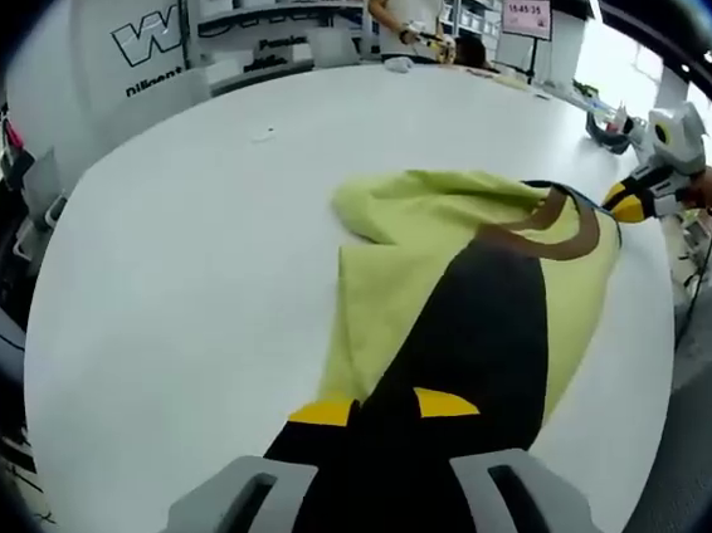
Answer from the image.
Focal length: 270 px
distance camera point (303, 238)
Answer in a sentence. It's 19.7 cm away.
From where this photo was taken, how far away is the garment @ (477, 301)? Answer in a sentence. The camera is 12.4 cm from the garment @ (477, 301).
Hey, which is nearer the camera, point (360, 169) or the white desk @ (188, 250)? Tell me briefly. Closer: the white desk @ (188, 250)
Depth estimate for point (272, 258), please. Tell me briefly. About 18.5 cm.
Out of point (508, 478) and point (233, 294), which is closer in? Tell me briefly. Going with point (508, 478).
